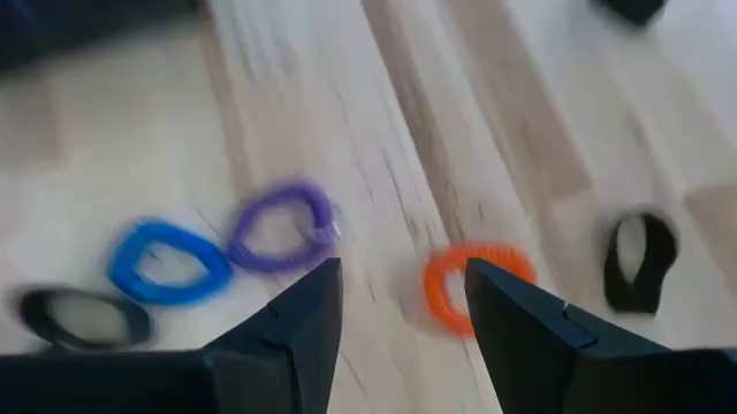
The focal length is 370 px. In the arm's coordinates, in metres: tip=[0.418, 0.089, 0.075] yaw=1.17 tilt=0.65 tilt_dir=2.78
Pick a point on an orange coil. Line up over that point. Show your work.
Orange coil: pixel (449, 260)
Where the gripper would land: (401, 291)
Offset right in the image ≈ 0.024 m
Offset up in the image ≈ 0.015 m
Image right, in the arm's axes = (cos(yaw), sin(yaw)) = (cos(1.17), sin(1.17)) = (0.390, 0.921)
Image up, in the arm's axes = (-sin(yaw), cos(yaw)) = (-0.921, 0.390)
Move = offset right · image right + offset up · image up = 0.024 · (0.390, 0.921) + 0.015 · (-0.921, 0.390) = (-0.004, 0.028) m
Target = tip + move = (0.418, 0.089) + (-0.004, 0.028) = (0.414, 0.117) m
Distance to move = √((-0.004)² + 0.028²) = 0.028 m
Lined up to begin with (within 0.02 m)? 0.028 ≥ 0.02, so no
